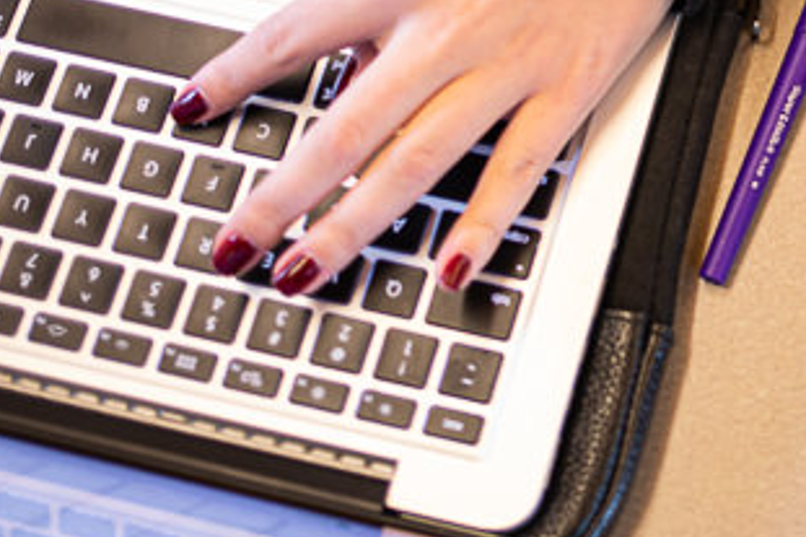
From where the picture was taken, the purple pen is about 63.9 cm away.
Relative to the camera, the spacebar key near (120, 35) sits at a depth of 63.7 cm.
The range from the camera to point (374, 112) is 62.4 cm.
Point (27, 84) sits 63.1 cm from the camera.
